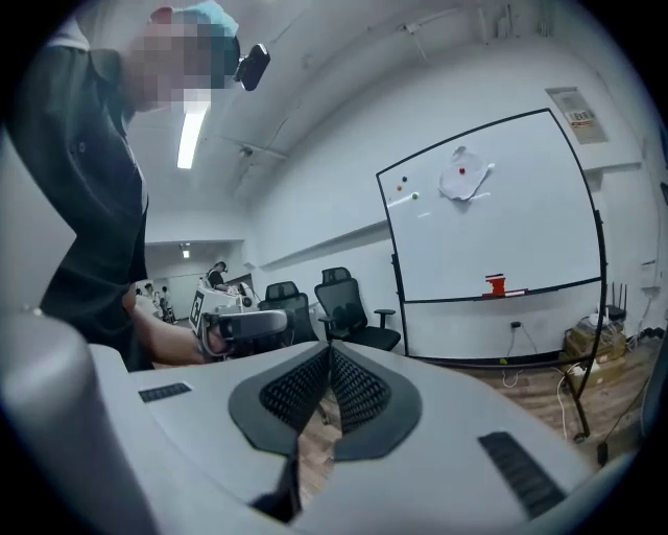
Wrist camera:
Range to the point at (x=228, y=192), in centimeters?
286.7 centimeters
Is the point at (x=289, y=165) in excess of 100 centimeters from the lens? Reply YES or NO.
YES
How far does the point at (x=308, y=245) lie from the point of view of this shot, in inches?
81.6 inches
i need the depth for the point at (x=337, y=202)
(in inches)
67.1 inches
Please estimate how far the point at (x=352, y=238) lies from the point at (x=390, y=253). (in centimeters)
48.0 centimeters
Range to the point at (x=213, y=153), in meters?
1.705 meters
